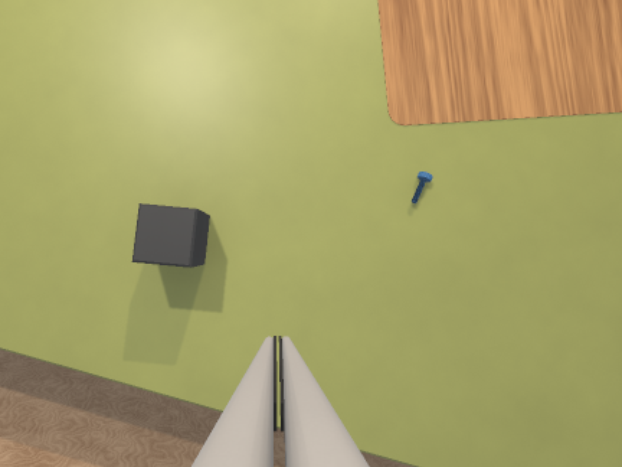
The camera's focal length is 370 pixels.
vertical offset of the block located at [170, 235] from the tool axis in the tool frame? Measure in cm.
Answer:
1.7 centimeters up
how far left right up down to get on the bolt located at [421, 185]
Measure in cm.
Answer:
10.0 centimeters to the right and 3.9 centimeters up
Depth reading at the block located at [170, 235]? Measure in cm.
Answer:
About 21.0 centimeters
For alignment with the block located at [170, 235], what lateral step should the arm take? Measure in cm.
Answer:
6.0 centimeters to the left
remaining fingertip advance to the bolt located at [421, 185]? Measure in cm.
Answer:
About 13.7 centimeters
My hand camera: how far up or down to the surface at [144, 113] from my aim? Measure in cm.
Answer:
8.8 centimeters up
